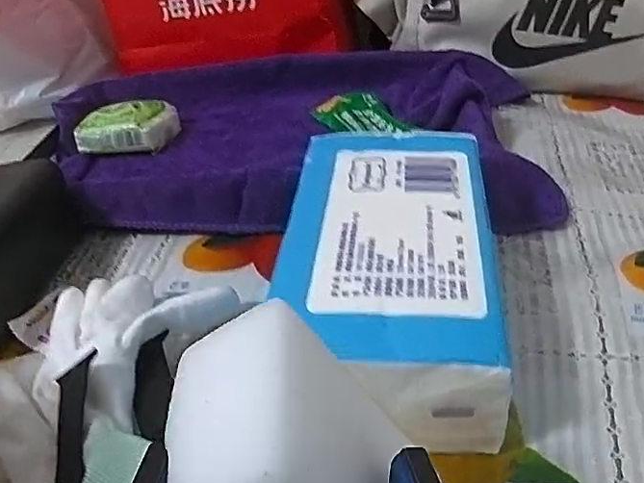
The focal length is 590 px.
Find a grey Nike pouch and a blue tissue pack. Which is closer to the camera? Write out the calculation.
Grey Nike pouch: pixel (553, 3), depth ≈ 39.9 cm
Blue tissue pack: pixel (399, 253), depth ≈ 22.4 cm
Compare the depths: 22.4 < 39.9
Closer to the camera: blue tissue pack
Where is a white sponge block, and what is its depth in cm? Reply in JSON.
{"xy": [284, 455], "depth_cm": 9.3}
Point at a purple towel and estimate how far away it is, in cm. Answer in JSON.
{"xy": [267, 138], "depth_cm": 43.4}
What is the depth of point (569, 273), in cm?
28.6
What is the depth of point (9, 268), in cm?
30.3
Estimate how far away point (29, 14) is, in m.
0.482
